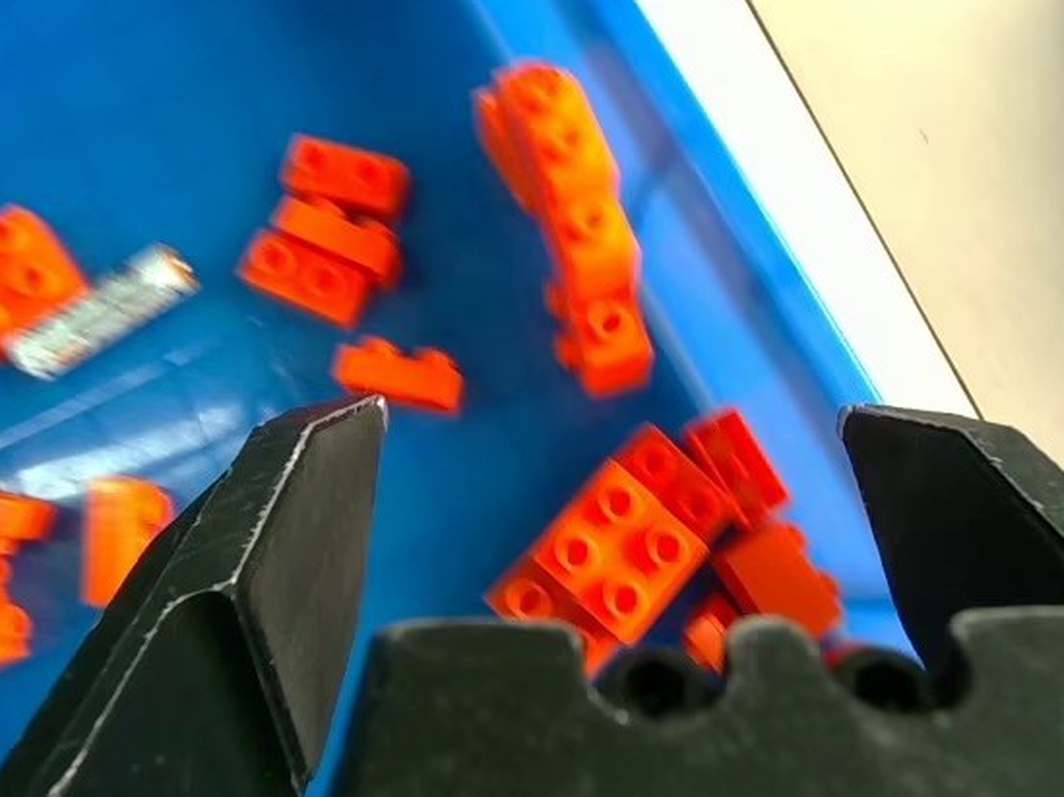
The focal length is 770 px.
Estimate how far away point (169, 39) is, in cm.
22.6
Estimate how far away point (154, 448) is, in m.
0.20
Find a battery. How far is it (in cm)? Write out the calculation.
Position in the image: (156, 280)
Endpoints: (15, 365), (184, 261)
Apparent size = √((184 - 15)² + (365 - 261)²) = 198 px
Physical size ≈ 4.8 cm
Distance = focal length × physical size / apparent size = 770 × 4.8 / 198 = 18.7 cm
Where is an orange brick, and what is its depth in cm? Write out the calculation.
Position in the image: (281, 266)
Endpoints: (247, 252), (364, 303)
Apparent size = √((364 - 247)² + (303 - 252)²) = 128 px
Physical size ≈ 3.2 cm
Distance = focal length × physical size / apparent size = 770 × 3.2 / 128 = 19.2 cm
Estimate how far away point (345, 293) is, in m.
0.20
